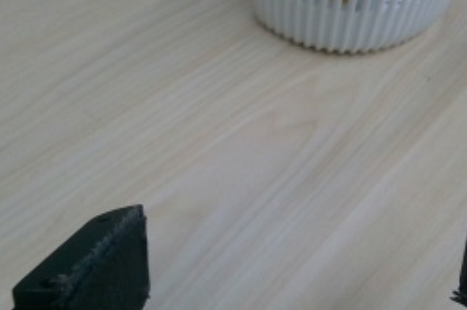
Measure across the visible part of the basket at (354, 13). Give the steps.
True size ≈ 11.8 cm
Opposite edges: (253, 15), (440, 15)
Size in pixels = 440 - 253 = 187 px
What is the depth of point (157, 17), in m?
0.272
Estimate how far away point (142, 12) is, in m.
0.275
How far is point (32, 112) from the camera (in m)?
0.223
